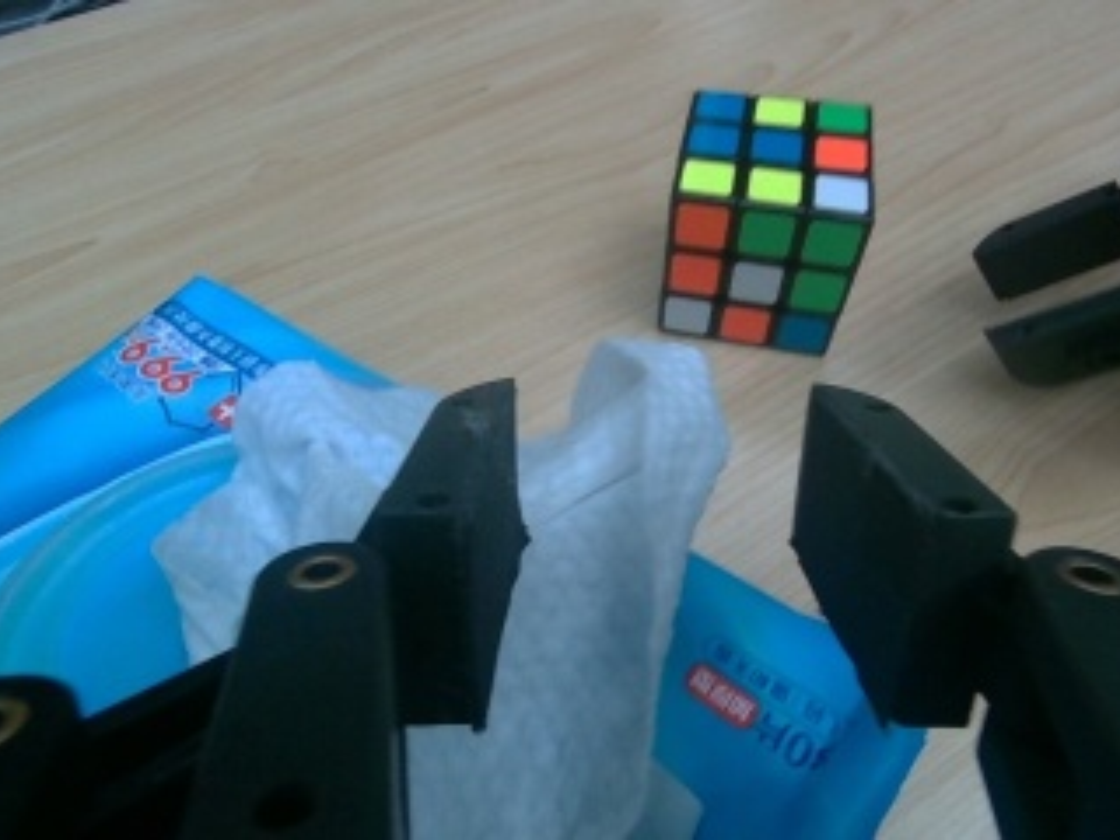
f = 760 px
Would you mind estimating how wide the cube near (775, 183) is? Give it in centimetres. 5.4 centimetres wide.
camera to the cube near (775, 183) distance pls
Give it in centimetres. Depth: 21.2 centimetres.
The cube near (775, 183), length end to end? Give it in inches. Looks like 3.0 inches.
